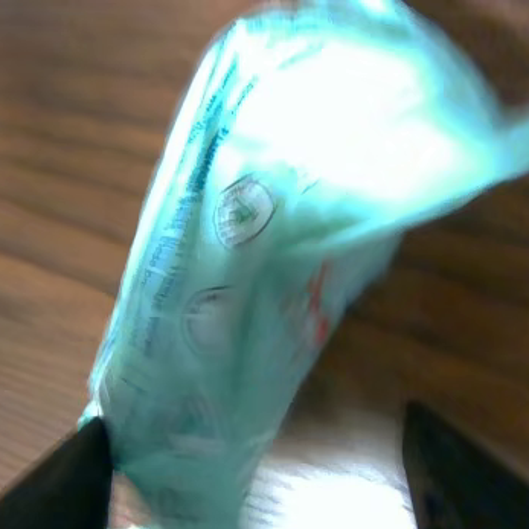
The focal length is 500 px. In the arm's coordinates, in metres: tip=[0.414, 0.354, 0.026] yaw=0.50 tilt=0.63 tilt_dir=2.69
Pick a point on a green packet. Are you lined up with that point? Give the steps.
Green packet: pixel (345, 131)
Going straight down, the gripper lands at: (292, 421)
Gap right in the image ≈ 0.018 m
Gap up in the image ≈ 0.064 m
Image right, in the arm's axes = (cos(yaw), sin(yaw)) = (cos(0.50), sin(0.50)) = (0.878, 0.479)
Image up, in the arm's axes = (-sin(yaw), cos(yaw)) = (-0.479, 0.878)
Move = gap right × image right + gap up × image up = 0.018 × (0.878, 0.479) + 0.064 × (-0.479, 0.878) = (-0.015, 0.065) m
New position = tip + move = (0.414, 0.354) + (-0.015, 0.065) = (0.399, 0.419) m
Length of the move = √((-0.015)² + 0.065²) = 0.067 m
Lined up (within 0.02 m)? 0.067 ≥ 0.02, so no
